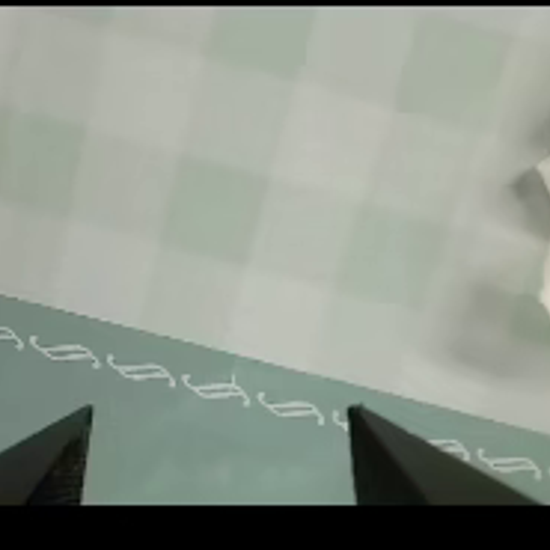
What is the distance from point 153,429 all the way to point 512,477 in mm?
177

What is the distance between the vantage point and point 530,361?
12.96 inches

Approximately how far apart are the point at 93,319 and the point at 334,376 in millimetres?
116

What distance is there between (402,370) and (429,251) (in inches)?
2.26

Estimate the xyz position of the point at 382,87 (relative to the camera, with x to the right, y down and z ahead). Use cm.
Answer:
(4.5, -7.9, 29.4)

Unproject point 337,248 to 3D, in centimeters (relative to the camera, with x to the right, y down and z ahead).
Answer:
(2.8, -1.2, 30.9)

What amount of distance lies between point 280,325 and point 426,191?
0.09m

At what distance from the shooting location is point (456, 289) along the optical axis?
0.32 metres

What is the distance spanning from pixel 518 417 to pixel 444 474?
8.02 inches

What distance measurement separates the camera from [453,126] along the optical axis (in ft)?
0.99

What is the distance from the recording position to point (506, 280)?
1.047 feet

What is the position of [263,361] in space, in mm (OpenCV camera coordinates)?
(-6, 40, 318)

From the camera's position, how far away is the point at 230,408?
0.32 meters

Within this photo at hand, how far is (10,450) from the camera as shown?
0.502 feet

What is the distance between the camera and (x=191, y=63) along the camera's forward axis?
11.24 inches

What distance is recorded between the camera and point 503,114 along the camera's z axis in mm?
301

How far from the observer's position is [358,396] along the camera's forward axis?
0.33m

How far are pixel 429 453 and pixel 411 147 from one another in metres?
0.17
